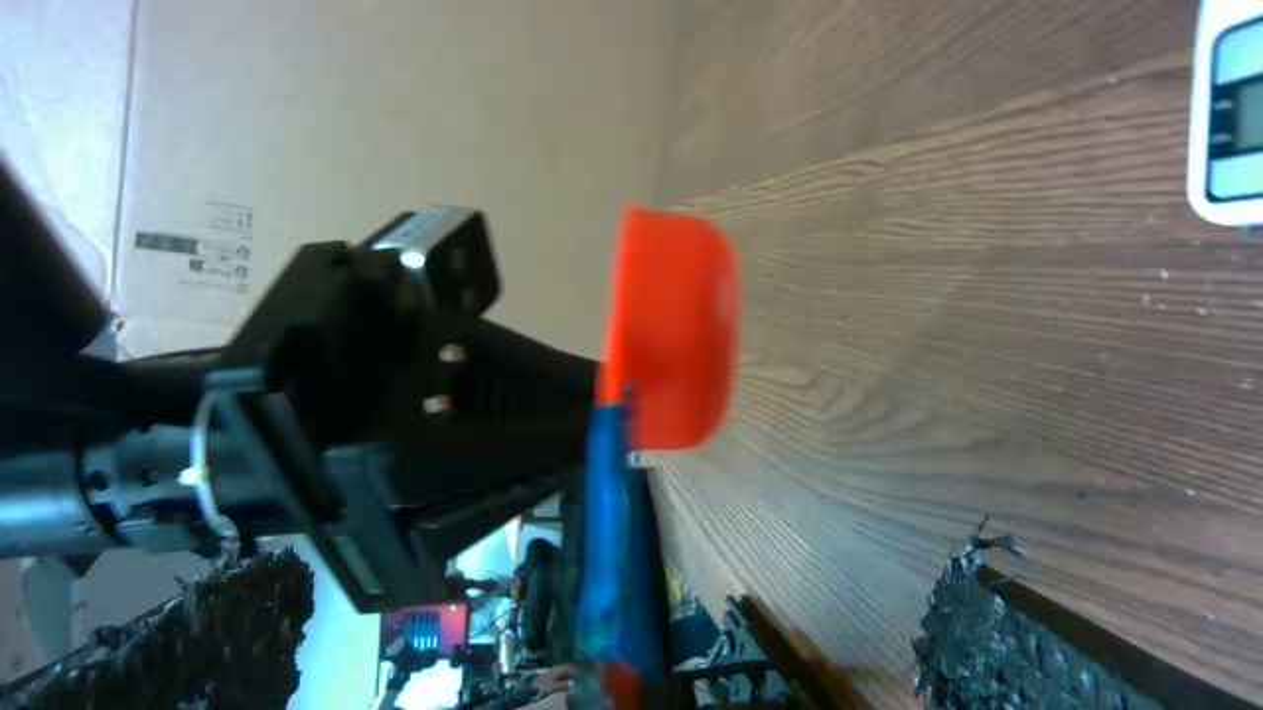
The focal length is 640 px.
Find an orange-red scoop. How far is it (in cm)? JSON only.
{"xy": [677, 292], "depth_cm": 15.3}
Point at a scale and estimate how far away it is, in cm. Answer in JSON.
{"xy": [1226, 121], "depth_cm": 20.9}
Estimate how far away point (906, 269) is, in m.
0.386
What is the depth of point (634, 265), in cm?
15.4
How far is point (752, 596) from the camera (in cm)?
54.1
